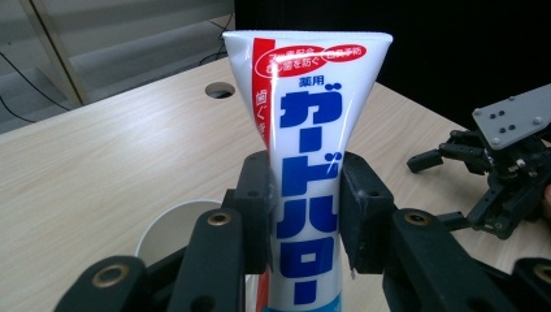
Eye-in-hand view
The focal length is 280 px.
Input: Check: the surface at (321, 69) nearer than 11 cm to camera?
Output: Yes.
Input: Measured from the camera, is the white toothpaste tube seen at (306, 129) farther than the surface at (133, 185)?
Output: No.
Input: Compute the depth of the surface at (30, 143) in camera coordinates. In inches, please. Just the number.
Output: 13.7
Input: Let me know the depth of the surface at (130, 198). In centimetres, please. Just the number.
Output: 31.0
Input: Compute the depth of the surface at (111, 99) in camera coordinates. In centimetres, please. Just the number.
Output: 42.5
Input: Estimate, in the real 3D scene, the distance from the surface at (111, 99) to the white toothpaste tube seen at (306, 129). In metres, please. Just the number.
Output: 0.431
